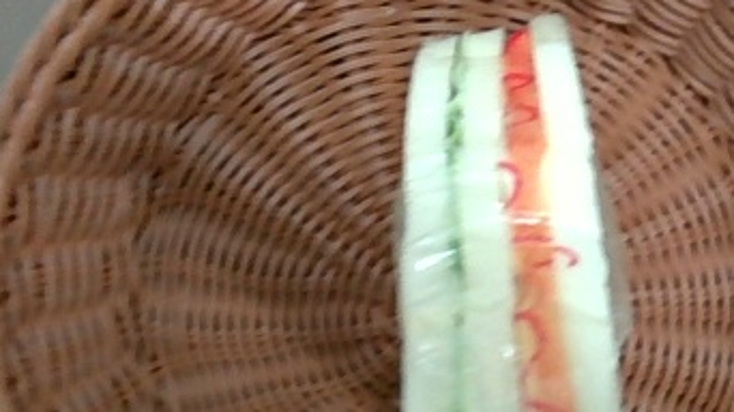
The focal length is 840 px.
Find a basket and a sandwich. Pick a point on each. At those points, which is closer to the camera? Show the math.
Basket: pixel (116, 245), depth ≈ 28.1 cm
Sandwich: pixel (507, 299), depth ≈ 19.2 cm
Comparison: 19.2 < 28.1
Closer to the camera: sandwich
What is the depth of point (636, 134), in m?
0.277
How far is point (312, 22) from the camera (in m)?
0.276
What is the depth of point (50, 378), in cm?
26.6
